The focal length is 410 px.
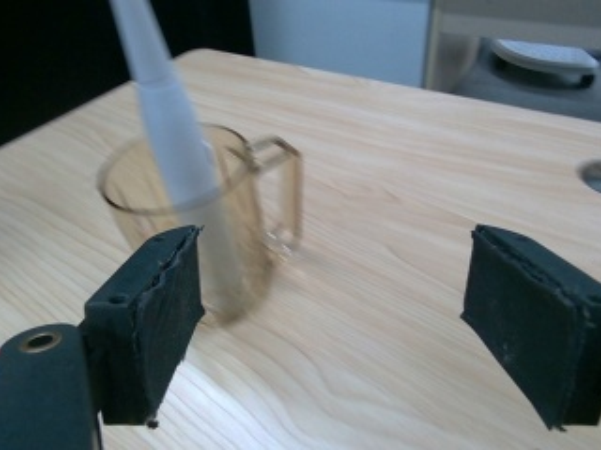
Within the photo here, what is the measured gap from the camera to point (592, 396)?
7.0 centimetres

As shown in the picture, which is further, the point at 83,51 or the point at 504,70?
the point at 504,70

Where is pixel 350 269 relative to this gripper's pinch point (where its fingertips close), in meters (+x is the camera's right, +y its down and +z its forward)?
(0.025, 0.021, 0.162)

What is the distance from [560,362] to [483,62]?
1898 mm

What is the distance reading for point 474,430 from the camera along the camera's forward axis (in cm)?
19.4

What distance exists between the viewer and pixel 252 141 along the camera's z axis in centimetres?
40.2

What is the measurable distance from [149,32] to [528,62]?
1.697 m

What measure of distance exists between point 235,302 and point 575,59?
1666 mm

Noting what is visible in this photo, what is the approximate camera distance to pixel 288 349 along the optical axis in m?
0.234

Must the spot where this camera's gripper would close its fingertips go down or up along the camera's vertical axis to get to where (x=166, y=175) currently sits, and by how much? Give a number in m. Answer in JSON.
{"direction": "up", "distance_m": 0.031}

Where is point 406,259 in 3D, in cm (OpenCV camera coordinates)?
(7.1, 2.3, 27.5)

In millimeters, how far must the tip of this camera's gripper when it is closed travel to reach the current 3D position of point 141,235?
115

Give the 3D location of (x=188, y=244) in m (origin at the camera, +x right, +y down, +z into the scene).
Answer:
(-0.025, 0.004, 0.092)

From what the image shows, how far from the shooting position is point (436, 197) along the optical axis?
317 mm

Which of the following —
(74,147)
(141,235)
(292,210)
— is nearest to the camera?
(141,235)

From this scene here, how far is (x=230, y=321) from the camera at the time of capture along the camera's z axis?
25.1 centimetres

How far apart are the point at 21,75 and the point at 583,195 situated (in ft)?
4.532

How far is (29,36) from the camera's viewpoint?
113.9 cm

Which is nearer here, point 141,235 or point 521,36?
point 141,235

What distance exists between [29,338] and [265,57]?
1.703 m

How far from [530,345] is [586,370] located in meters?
0.011

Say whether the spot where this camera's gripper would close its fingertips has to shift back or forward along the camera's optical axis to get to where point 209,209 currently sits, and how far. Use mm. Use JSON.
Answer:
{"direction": "forward", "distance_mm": 79}

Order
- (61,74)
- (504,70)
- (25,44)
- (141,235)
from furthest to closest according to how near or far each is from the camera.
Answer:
(504,70), (61,74), (25,44), (141,235)

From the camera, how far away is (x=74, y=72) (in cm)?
127.7

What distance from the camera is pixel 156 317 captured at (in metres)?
0.074

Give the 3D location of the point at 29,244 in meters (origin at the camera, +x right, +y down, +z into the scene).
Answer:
(-0.216, 0.016, 0.321)
